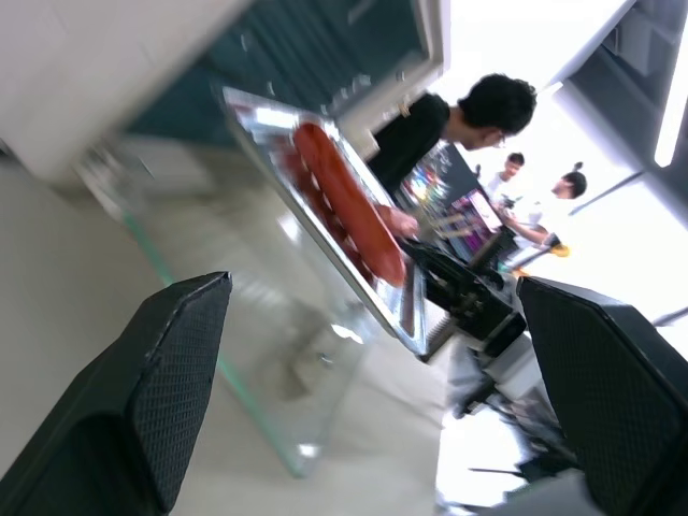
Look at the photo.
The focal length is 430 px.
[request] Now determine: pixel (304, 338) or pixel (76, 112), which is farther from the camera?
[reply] pixel (304, 338)
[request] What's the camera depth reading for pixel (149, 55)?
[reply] 15.4 centimeters
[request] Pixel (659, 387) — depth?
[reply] 5.9 centimeters
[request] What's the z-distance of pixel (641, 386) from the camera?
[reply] 6.2 centimeters
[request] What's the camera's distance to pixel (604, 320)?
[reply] 7.1 centimeters
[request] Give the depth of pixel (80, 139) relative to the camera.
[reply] 17.5 centimeters
